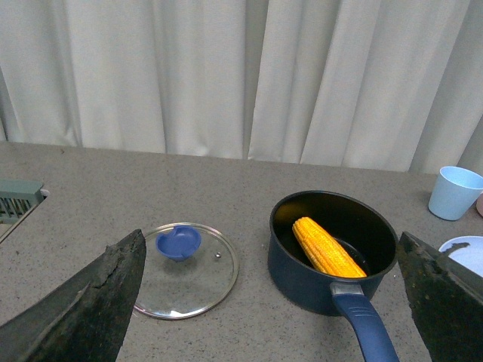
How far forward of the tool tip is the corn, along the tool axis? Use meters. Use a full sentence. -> Looking down the gripper's axis, the fingertips are behind the corn by 0.211 meters.
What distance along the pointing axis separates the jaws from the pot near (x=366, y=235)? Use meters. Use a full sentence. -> In the gripper's forward direction, the gap from the tips to the pot measures 0.273 meters.
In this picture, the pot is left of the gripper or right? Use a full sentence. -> In the photo, the pot is found to the right of the gripper.
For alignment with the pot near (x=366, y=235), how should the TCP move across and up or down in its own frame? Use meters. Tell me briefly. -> The gripper should go 0.178 meters right and 0.222 meters down.
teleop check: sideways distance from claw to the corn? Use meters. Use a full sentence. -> Measured sideways from the fingers, the position of the corn is 0.104 meters right.
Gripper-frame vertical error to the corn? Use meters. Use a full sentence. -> For the arm to point straight at the corn, its up/down shift in the gripper's own frame is 0.208 meters down.
